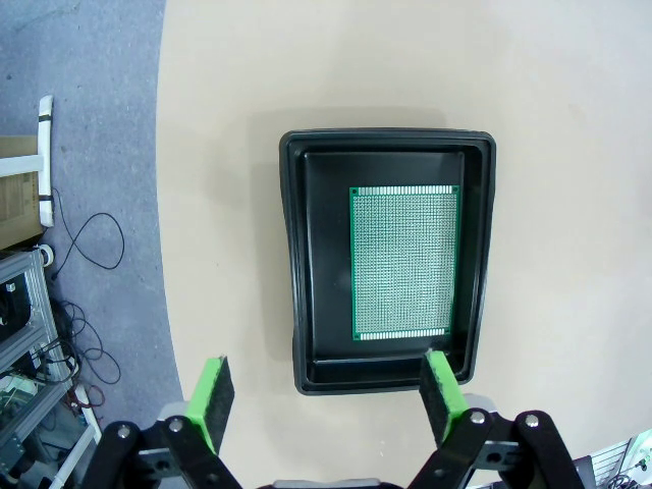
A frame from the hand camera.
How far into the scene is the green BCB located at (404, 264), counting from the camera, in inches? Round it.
From where the picture was taken, the green BCB located at (404, 264) is about 10 in away.
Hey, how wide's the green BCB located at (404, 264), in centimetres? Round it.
The real width of the green BCB located at (404, 264) is roughly 8 cm.
